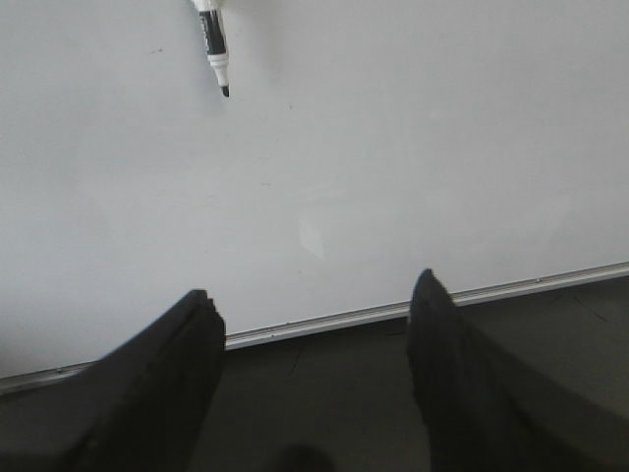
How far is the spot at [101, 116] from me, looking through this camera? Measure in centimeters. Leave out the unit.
36.7

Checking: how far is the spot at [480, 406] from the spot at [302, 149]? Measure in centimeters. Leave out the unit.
33.5

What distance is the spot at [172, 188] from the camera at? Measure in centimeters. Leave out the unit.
40.0

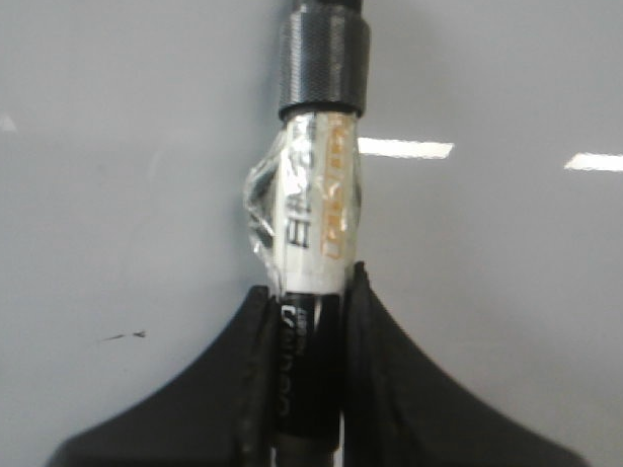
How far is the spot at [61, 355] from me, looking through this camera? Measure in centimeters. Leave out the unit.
13.6

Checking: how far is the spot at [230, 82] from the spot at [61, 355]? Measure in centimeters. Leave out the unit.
8.6

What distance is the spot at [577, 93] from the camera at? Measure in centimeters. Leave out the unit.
14.6

